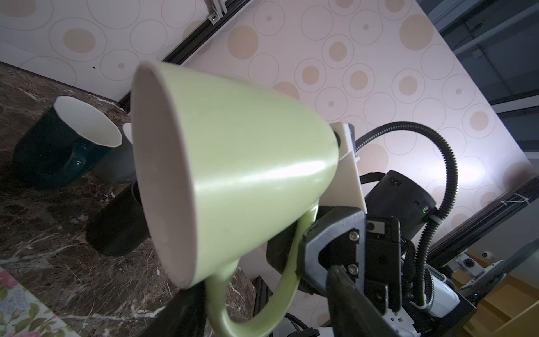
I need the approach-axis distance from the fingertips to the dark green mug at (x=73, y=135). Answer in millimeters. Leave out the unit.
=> 168
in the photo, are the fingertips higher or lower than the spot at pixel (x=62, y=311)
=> higher
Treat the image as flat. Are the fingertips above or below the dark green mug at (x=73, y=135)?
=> below
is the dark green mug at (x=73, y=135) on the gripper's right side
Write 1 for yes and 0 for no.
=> 0
